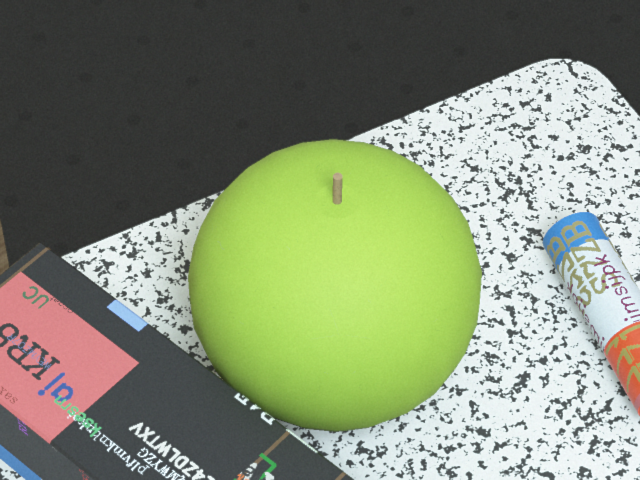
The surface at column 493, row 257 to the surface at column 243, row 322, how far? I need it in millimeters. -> 113 millimetres
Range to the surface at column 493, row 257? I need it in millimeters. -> 614 millimetres
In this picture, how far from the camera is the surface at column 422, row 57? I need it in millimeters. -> 1587 millimetres
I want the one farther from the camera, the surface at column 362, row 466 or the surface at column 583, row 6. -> the surface at column 583, row 6
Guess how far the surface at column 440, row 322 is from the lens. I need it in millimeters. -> 533 millimetres
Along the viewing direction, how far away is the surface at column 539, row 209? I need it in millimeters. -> 626 millimetres
